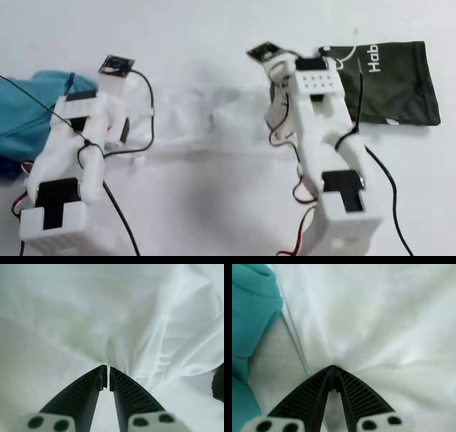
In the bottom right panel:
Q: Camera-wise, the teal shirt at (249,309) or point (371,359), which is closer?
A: the teal shirt at (249,309)
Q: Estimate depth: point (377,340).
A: 116 millimetres
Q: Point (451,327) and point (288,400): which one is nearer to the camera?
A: point (288,400)
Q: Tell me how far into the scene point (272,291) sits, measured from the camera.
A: 72 millimetres
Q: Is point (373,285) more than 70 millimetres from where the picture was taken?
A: yes
